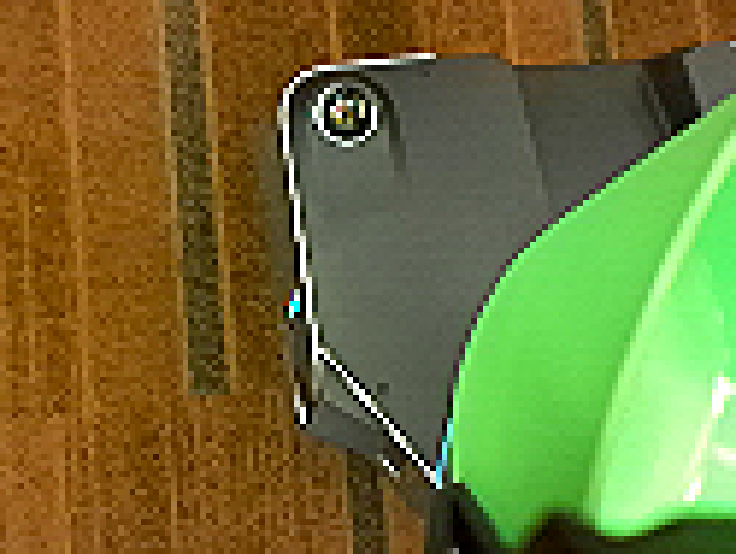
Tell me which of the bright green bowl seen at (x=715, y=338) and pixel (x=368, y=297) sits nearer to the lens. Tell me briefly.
Going with the bright green bowl seen at (x=715, y=338).

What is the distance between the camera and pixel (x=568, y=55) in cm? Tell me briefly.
Maybe 84.4 cm.

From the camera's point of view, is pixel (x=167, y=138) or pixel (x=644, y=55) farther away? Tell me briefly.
That would be pixel (x=644, y=55).

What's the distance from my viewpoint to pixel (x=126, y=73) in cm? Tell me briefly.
It's roughly 71.3 cm from the lens.

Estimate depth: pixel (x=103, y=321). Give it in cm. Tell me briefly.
68.2 cm or so.

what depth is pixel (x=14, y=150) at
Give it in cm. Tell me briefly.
Its depth is about 68.2 cm.

